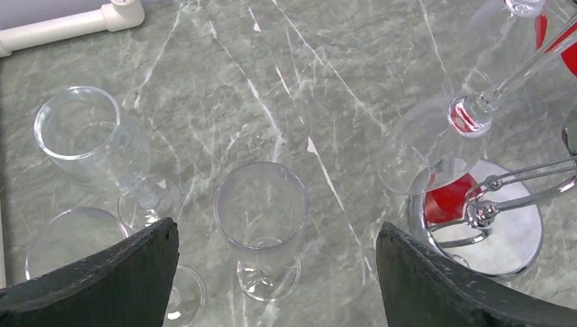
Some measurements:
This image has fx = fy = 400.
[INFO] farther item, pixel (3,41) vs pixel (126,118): Pixel (3,41)
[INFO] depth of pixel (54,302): 7.2 cm
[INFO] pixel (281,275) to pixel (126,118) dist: 22.2 cm
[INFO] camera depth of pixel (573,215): 45.1 cm
